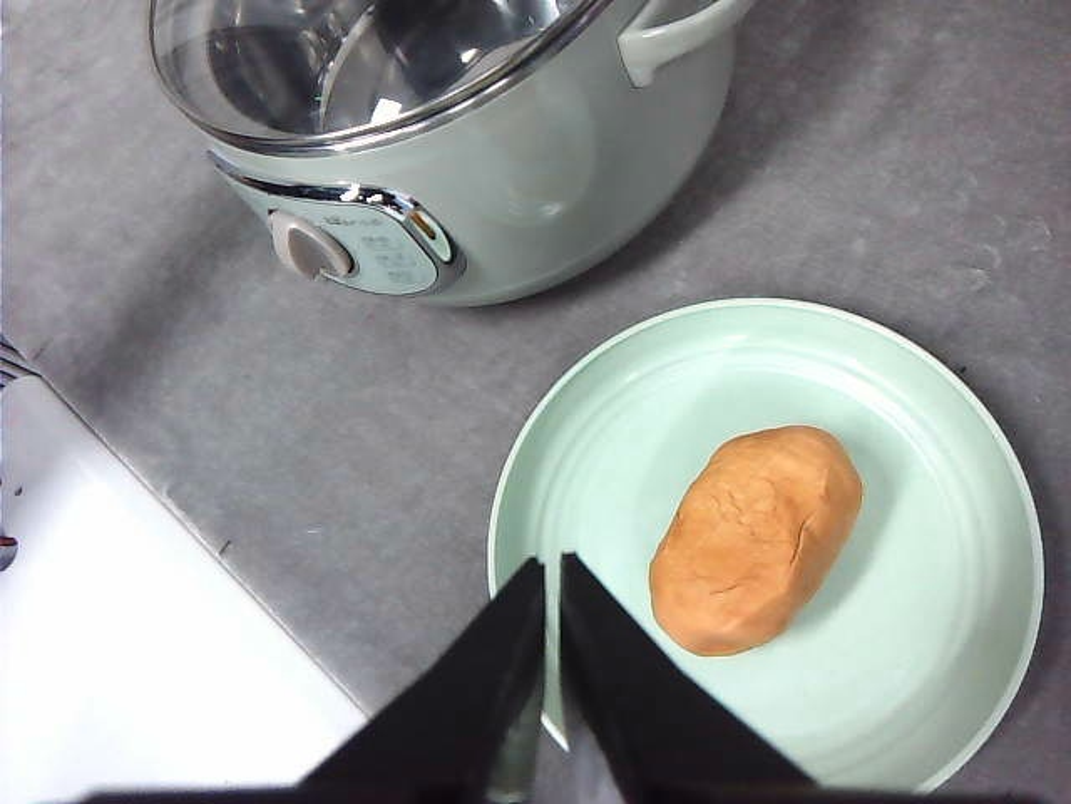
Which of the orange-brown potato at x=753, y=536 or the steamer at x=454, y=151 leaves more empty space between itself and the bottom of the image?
the steamer
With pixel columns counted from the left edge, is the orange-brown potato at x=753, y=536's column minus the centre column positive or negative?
positive
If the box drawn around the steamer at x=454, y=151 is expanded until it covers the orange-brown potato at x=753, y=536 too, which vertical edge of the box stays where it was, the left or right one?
left
